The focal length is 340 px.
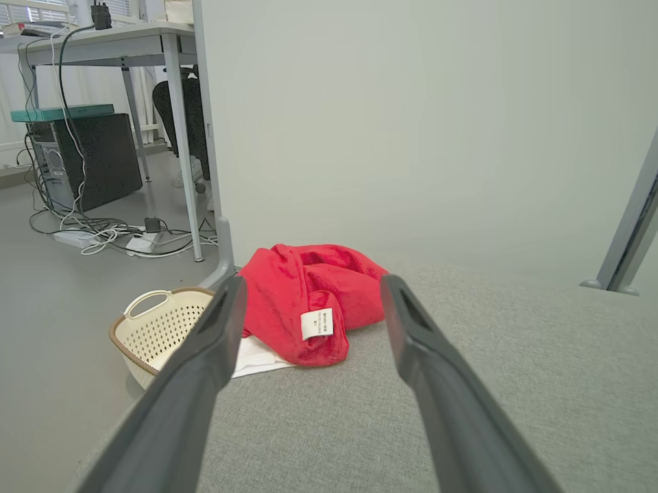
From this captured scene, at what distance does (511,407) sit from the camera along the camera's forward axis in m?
0.26

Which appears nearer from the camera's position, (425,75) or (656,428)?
(656,428)

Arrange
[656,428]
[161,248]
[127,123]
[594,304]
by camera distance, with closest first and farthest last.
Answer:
[656,428] < [594,304] < [161,248] < [127,123]

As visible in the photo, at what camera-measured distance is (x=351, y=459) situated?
0.22 metres

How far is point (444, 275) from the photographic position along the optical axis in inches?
18.53

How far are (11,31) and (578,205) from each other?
84.63 inches

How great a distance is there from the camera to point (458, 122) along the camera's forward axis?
2.344ft

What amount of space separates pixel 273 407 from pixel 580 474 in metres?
0.22

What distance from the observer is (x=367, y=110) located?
2.517ft

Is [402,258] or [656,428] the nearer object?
[656,428]

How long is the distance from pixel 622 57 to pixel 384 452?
0.76 meters

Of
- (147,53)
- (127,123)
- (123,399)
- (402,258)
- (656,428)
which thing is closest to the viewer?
(656,428)

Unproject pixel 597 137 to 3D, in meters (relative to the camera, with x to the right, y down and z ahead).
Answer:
(0.510, -0.207, 0.640)

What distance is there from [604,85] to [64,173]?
6.568 feet

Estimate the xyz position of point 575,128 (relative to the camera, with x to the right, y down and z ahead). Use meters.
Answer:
(0.471, -0.226, 0.647)

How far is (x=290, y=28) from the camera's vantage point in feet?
2.47

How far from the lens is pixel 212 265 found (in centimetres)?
131.8

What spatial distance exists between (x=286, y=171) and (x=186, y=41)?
62.3 cm

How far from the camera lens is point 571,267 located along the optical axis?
0.74m

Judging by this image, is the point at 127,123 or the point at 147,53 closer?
the point at 147,53

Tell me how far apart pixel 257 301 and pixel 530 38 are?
0.68 meters

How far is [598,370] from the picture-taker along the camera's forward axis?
29.3 cm

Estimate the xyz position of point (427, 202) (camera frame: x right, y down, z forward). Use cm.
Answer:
(23.1, -10.3, 79.8)
